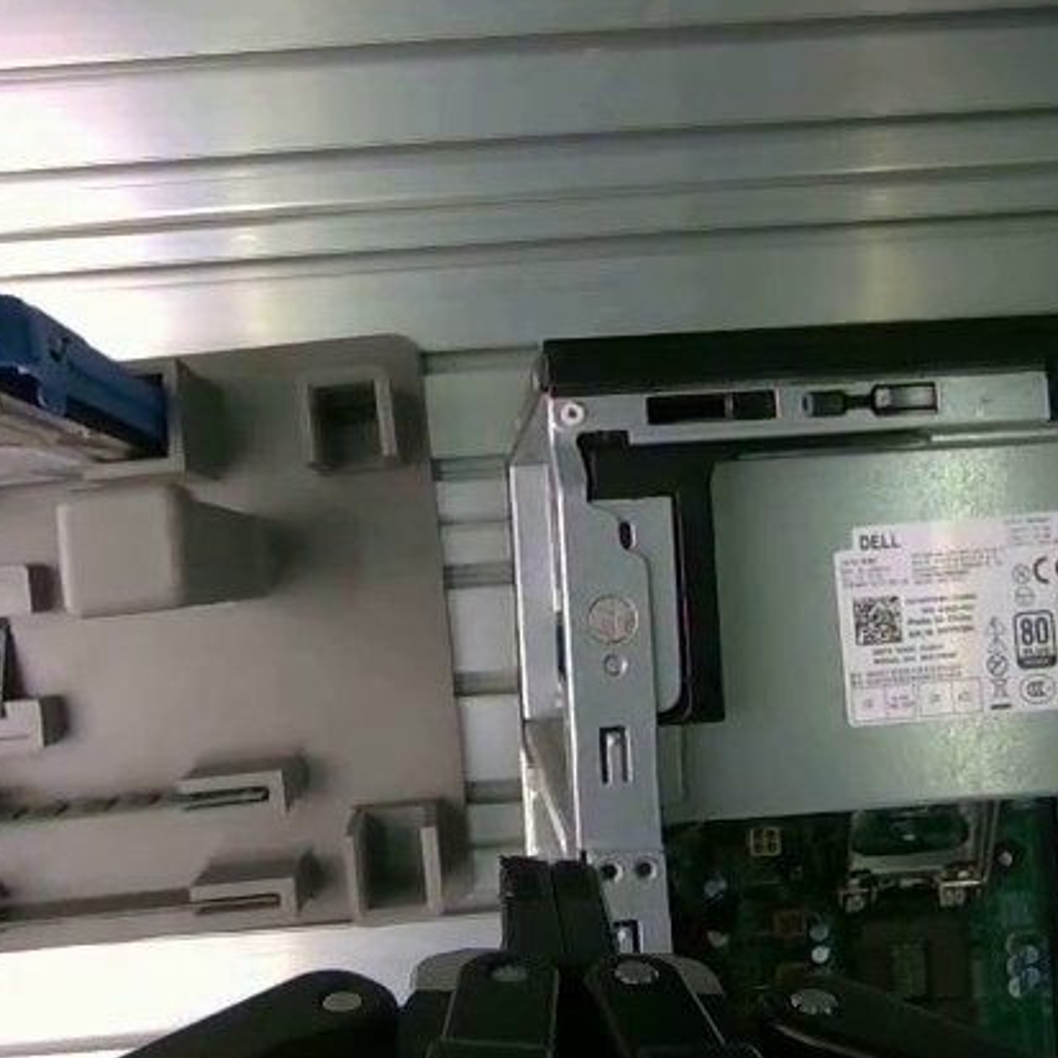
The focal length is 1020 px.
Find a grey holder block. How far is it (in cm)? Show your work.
Pixel: (144, 546)
Edge pixels: (157, 484), (170, 607)
Size in the image = √((170 − 157)² + (607 − 484)²) = 124 px
Real size ≈ 2.8 cm
Distance = focal length × real size / size in the image = 1020 × 2.8 / 124 = 23.0 cm
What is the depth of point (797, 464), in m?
0.216
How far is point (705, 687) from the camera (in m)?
0.204
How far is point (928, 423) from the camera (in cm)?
20.9
